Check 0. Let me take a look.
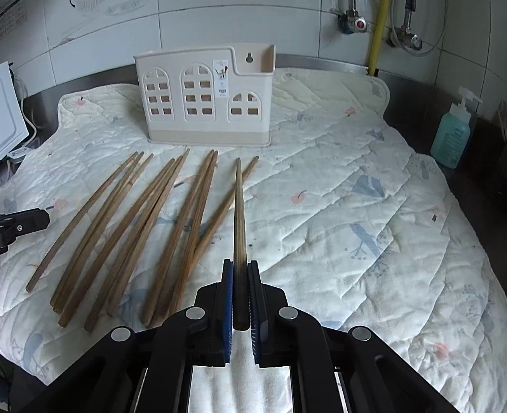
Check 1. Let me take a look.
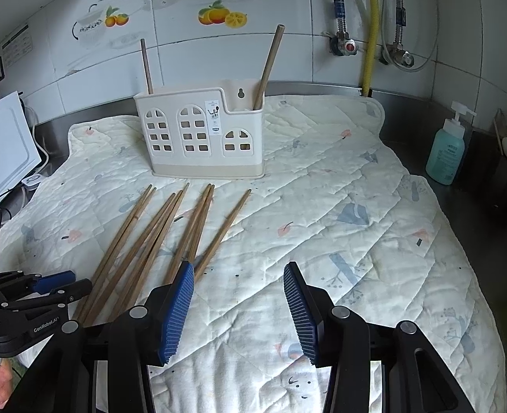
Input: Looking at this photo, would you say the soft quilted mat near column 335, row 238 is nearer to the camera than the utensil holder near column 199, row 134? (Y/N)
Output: Y.
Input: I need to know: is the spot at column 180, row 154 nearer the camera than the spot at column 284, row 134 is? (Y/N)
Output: Y.
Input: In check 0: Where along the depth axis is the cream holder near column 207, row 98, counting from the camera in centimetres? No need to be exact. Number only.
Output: 29
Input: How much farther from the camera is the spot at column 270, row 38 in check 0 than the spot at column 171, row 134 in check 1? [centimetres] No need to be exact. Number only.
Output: 6
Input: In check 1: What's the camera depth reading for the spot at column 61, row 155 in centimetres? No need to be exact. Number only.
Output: 55
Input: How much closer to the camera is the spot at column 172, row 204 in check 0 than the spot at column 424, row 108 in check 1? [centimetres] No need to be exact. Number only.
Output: 20
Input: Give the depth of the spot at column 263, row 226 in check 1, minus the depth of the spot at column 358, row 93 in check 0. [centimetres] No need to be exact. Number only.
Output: -15
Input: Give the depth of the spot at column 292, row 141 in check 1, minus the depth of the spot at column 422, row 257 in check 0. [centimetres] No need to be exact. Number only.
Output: 28
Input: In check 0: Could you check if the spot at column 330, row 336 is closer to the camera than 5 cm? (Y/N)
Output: N.
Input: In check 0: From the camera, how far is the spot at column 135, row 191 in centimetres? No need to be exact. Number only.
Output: 25
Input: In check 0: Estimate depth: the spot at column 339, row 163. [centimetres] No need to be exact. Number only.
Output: 31
